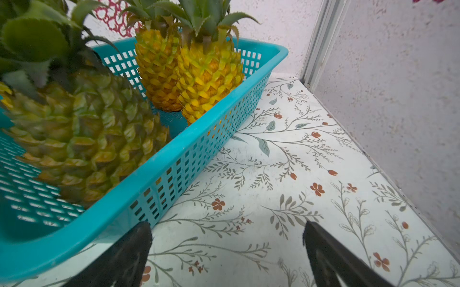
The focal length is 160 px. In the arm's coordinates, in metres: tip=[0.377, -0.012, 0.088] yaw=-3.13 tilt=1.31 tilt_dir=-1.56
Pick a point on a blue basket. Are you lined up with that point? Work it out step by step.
Blue basket: at (47, 228)
Spot straight below the gripper: (229, 269)
Error right in the picture ≈ -0.106 m
Error up in the picture ≈ 0.000 m
Picture right, in the arm's axes = (cos(yaw), sin(yaw)) = (cos(-3.13), sin(-3.13)) = (-1.000, -0.012)
Picture up, in the arm's axes = (-sin(yaw), cos(yaw)) = (0.012, -1.000)
Move = error right × picture right + error up × picture up = -0.106 × (-1.000, -0.012) + 0.000 × (0.012, -1.000) = (0.106, 0.001) m
New position = tip + move = (0.377, -0.012) + (0.106, 0.001) = (0.483, -0.011) m
Distance to move = √(0.106² + 0.001²) = 0.106 m
Lined up (within 0.02 m)? 0.106 ≥ 0.02, so no
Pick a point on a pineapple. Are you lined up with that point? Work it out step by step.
Pineapple: at (88, 130)
Spot straight below the gripper: (229, 269)
Error right in the picture ≈ -0.092 m
Error up in the picture ≈ 0.045 m
Picture right, in the arm's axes = (cos(yaw), sin(yaw)) = (cos(-3.13), sin(-3.13)) = (-1.000, -0.012)
Picture up, in the arm's axes = (-sin(yaw), cos(yaw)) = (0.012, -1.000)
Move = error right × picture right + error up × picture up = -0.092 × (-1.000, -0.012) + 0.045 × (0.012, -1.000) = (0.093, -0.044) m
New position = tip + move = (0.377, -0.012) + (0.093, -0.044) = (0.470, -0.056) m
Distance to move = √(0.093² + (-0.044)²) = 0.103 m
Lined up (within 0.02 m)? 0.103 ≥ 0.02, so no
